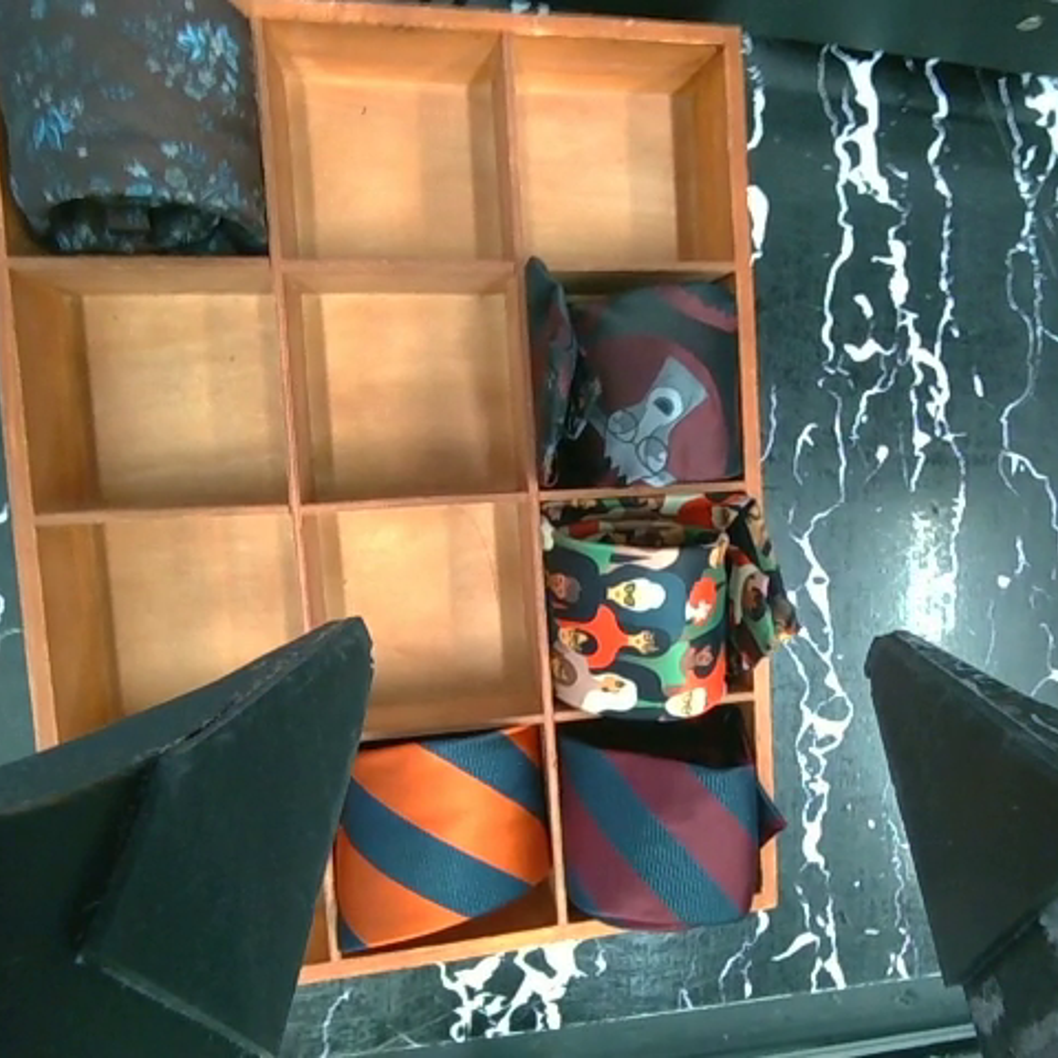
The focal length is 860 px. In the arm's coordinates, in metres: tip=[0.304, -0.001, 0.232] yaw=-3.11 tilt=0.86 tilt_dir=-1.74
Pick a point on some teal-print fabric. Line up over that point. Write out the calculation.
Teal-print fabric: pixel (126, 98)
Where the gripper would land: (516, 571)
Error right in the image: about -0.121 m
Error up in the image: about 0.142 m
Image right, in the arm's axes = (cos(yaw), sin(yaw)) = (cos(-3.11), sin(-3.11)) = (-1.000, -0.032)
Image up, in the arm's axes = (-sin(yaw), cos(yaw)) = (0.032, -1.000)
Move = error right * image right + error up * image up = -0.121 * (-1.000, -0.032) + 0.142 * (0.032, -1.000) = (0.126, -0.138) m
Goal = tip + move = (0.304, -0.001) + (0.126, -0.138) = (0.430, -0.139) m
Distance to move = sqrt(0.126^2 + (-0.138)^2) = 0.187 m
Lined up before the move (within 0.02 m)? 0.187 >= 0.02, so no
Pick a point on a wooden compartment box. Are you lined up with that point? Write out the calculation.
Wooden compartment box: pixel (263, 450)
Where the gripper would land: (516, 571)
Error right in the image: about -0.098 m
Error up in the image: about 0.046 m
Image right, in the arm's axes = (cos(yaw), sin(yaw)) = (cos(-3.11), sin(-3.11)) = (-1.000, -0.032)
Image up, in the arm's axes = (-sin(yaw), cos(yaw)) = (0.032, -1.000)
Move = error right * image right + error up * image up = -0.098 * (-1.000, -0.032) + 0.046 * (0.032, -1.000) = (0.099, -0.043) m
Goal = tip + move = (0.304, -0.001) + (0.099, -0.043) = (0.403, -0.044) m
Distance to move = sqrt(0.099^2 + (-0.043)^2) = 0.108 m
Lined up (within 0.02 m)? 0.108 >= 0.02, so no
